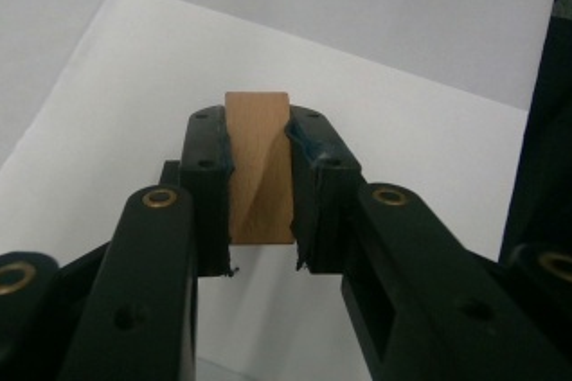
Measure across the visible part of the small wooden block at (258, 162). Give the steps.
Physical span ≈ 3.9 cm
Endpoints: (257, 91), (261, 242)
Apparent span = √((261 − 257)² + (242 − 91)²) = 151 px
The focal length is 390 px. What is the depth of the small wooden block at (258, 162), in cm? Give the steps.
Distance from the camera = focal length × physical span / apparent span = 390 × 3.9 / 151 = 10.1 cm
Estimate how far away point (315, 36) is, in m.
0.139
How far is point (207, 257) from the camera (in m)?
0.084
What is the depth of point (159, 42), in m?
0.139
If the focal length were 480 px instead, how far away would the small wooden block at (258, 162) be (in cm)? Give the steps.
Distance from the camera = focal length × physical span / apparent span = 480 × 3.9 / 151 = 12.4 cm
